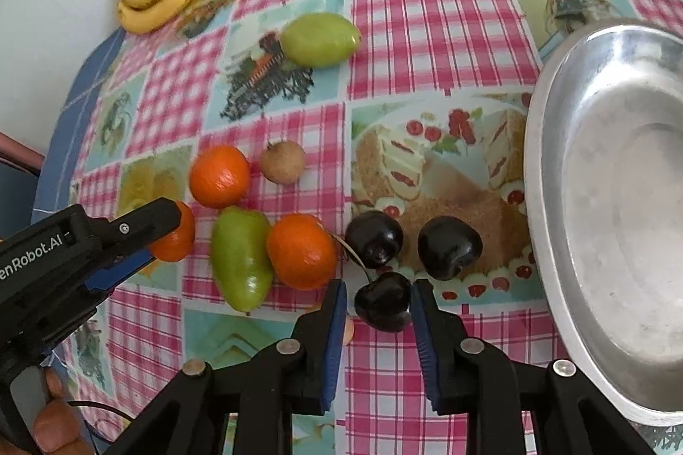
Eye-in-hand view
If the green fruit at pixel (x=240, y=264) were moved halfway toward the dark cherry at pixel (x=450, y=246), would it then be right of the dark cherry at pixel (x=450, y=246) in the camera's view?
no
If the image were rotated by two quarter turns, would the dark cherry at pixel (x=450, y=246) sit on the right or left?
left
